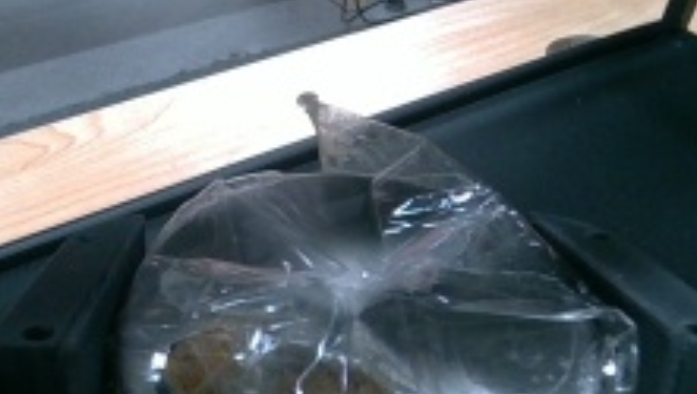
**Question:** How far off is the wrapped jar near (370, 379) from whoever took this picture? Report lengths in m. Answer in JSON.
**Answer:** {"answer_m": 0.077}

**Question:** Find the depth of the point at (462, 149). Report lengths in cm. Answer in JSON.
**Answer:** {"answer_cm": 27.8}

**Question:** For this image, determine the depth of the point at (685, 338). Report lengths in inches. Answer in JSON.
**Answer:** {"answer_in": 3.1}

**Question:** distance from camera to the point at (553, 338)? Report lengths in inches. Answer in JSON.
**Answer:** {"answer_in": 3.3}

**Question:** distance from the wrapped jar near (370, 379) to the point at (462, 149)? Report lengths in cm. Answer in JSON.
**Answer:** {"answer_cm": 20.9}

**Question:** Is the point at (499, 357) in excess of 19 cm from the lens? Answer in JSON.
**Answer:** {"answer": false}

